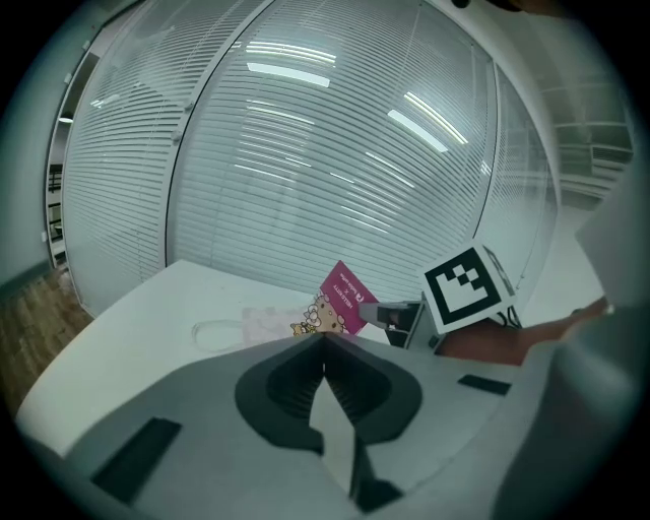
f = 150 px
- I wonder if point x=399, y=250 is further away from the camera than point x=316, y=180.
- yes
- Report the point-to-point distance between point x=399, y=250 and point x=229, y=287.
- 52.7 cm or so.
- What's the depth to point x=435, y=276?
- Close to 12.4 cm.
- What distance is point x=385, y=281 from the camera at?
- 52.5 cm from the camera.
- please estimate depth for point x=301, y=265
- 45.9 cm, roughly.
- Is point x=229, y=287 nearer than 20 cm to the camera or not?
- no
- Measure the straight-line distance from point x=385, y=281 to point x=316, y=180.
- Roughly 40.6 cm.
